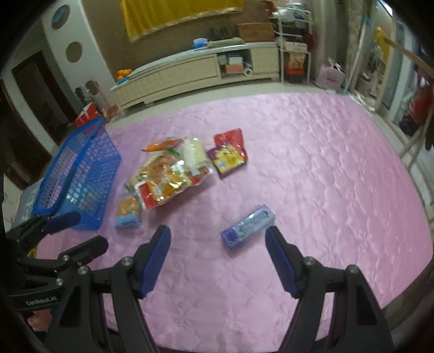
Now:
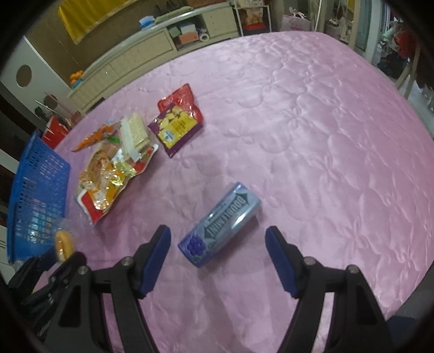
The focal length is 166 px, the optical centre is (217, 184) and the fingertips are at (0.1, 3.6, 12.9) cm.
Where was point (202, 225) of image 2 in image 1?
[238, 224]
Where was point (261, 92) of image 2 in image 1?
[288, 149]
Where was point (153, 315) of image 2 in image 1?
[182, 284]
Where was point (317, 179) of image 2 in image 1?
[311, 212]
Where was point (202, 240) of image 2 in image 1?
[237, 232]
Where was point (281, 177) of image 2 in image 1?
[289, 207]
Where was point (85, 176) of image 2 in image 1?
[146, 171]
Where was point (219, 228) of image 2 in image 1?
[248, 227]
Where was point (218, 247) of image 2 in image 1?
[245, 239]
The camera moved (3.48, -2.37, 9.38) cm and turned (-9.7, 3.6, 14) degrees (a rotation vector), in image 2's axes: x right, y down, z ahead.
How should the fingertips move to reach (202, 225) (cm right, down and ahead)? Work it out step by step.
In image 1: (238, 224)
Lens distortion: small
Without the rotation = (238, 224) rotated by (9.7, -3.6, -14) degrees = (233, 190)
Shift in y = 190 - 225 = -35 px
Pixels from centre = 190 - 184 = 6 px
Depth = (focal length * move down - pixels from centre * move ahead) / shift = (166 * (-2.37) - 6 * 9.38) / (-35) = (-393.42 - 56.28) / (-35) = -449.7 / (-35) = 12.8 cm
Right of the camera = (x - centre x) * depth / focal length = (202 - 217) * 12.8 / 166 = -1.2 cm
Down from the camera = (y - centre y) * depth / focal length = (225 - 184) * 12.8 / 166 = 3.2 cm
Offset = (right, down, depth) - fingertips = (-1.2, 3.2, 12.8) - (0.1, 3.6, 12.9) = (-1.3, -0.4, -0.1) cm
Would the fingertips close on that exact spot? yes
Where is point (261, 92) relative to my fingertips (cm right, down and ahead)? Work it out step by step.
In image 1: (288, 149)
Lens distortion: too large to triangulate
Estimated depth ≈ 19.4 cm
Right of the camera ≈ 5.8 cm
Down from the camera ≈ -12.4 cm
Offset = (right, down, depth) - fingertips = (5.8, -12.4, 19.4) - (0.1, 3.6, 12.9) = (5.7, -16.0, 6.5) cm
Would the fingertips close on that exact spot? no
